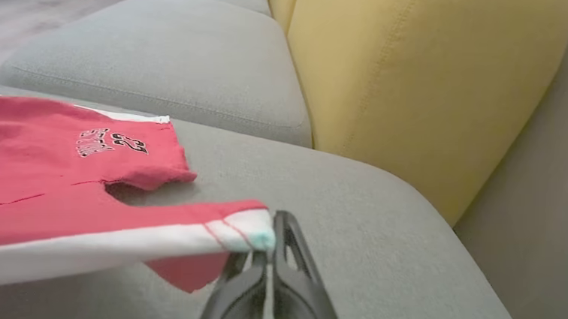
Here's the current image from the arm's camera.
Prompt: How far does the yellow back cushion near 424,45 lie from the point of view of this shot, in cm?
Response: 56.9 cm

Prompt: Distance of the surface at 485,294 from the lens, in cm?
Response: 35.3 cm

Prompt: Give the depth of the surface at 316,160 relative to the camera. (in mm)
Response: 492 mm

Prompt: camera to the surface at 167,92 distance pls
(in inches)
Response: 25.2 in

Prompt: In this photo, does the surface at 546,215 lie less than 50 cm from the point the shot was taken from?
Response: No

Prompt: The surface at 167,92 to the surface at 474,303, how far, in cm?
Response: 54.2 cm

